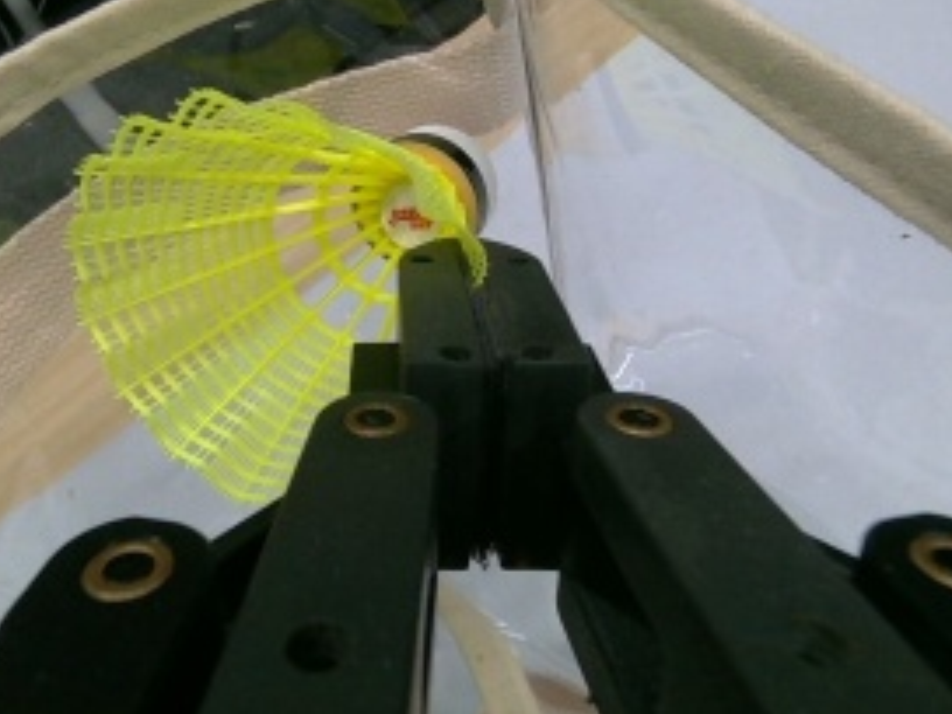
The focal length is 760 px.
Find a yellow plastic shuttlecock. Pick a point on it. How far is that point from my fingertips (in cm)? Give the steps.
Where the fingertips would meet: at (481, 318), depth ≈ 11.2 cm
Yellow plastic shuttlecock: at (257, 208), depth ≈ 16.1 cm
Forward = object depth − fingertip depth = 16.1 − 11.2 = 4.9 cm
Right of the fingertips ≈ -4.3 cm
Down from the fingertips ≈ -2.2 cm
Straight-line distance = √(forward² + right² + down²) = √(4.9² + (-4.3)² + (-2.2)²) = 6.9 cm
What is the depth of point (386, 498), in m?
0.065
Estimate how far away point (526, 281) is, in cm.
11.2
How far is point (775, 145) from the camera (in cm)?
34.1
